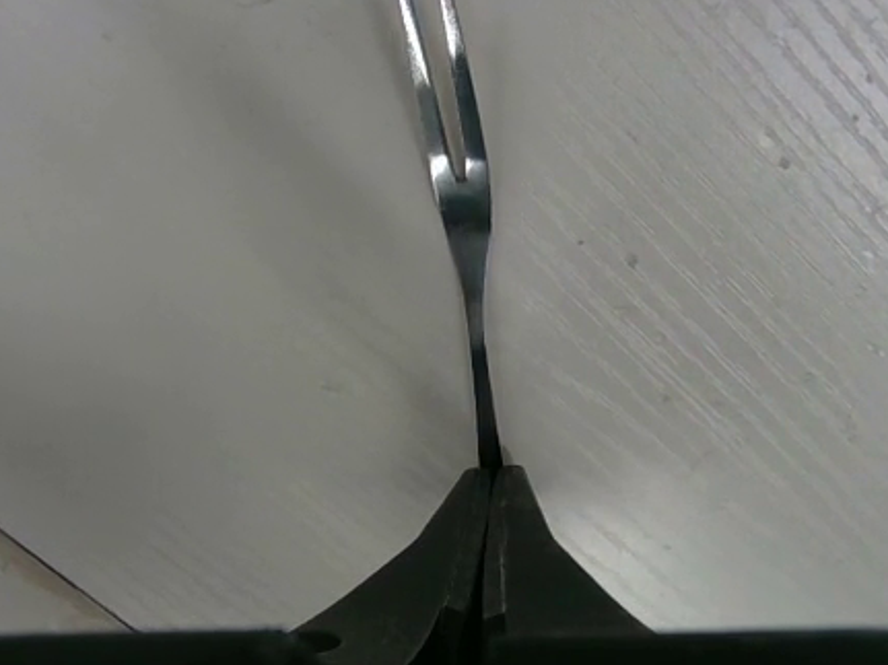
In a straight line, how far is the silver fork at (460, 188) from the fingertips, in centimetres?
Something like 5.3 cm.
